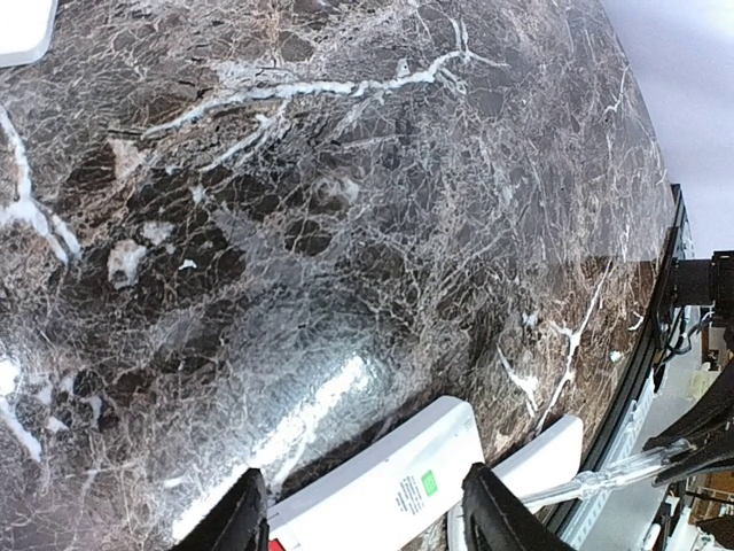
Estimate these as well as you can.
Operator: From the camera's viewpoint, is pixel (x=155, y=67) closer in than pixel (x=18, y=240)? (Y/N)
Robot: N
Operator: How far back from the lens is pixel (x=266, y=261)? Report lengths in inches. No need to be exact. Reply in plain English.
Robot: The camera is 6 inches from pixel (x=266, y=261).
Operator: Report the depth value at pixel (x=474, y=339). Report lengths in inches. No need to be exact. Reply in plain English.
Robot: Looks like 8 inches.
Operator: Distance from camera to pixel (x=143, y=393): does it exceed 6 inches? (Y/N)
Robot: N
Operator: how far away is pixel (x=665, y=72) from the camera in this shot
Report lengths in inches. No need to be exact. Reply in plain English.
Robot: Approximately 16 inches.
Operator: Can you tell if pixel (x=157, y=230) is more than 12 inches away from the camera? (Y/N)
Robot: N
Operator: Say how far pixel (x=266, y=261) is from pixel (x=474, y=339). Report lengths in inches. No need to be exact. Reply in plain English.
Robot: Approximately 5 inches.
